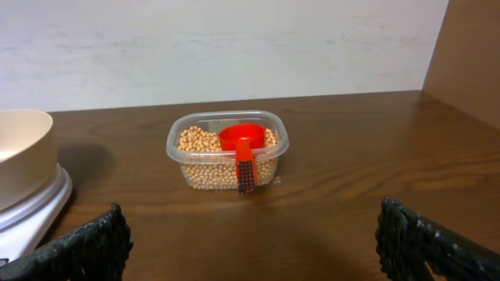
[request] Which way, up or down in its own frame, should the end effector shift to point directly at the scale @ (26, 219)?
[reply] down
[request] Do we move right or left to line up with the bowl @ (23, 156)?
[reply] left
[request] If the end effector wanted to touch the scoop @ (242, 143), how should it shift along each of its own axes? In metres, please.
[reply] 0.008 to the left, 0.063 down, 0.210 forward
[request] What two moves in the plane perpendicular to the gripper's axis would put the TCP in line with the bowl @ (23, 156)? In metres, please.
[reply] 0.230 to the left, 0.051 down
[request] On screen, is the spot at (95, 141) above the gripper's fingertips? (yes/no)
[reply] yes
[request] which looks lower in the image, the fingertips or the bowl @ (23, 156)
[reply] the fingertips
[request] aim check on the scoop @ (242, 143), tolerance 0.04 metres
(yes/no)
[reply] no
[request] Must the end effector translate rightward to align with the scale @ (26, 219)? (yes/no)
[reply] no
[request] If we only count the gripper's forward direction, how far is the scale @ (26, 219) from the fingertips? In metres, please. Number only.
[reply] 0.143
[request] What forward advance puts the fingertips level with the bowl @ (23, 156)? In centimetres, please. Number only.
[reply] 15.3
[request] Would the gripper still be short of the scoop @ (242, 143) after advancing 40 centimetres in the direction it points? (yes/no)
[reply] no
